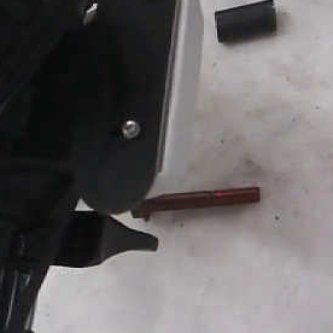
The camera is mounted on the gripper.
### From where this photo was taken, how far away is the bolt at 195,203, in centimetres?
Close to 33.2 centimetres.

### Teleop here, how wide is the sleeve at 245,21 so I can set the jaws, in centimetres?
Best guess: 1.8 centimetres.

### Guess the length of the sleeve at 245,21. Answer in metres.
Maybe 0.034 metres.

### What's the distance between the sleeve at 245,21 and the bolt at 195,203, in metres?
Around 0.107 metres.

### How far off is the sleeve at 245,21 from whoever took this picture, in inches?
Its depth is about 13.2 inches.

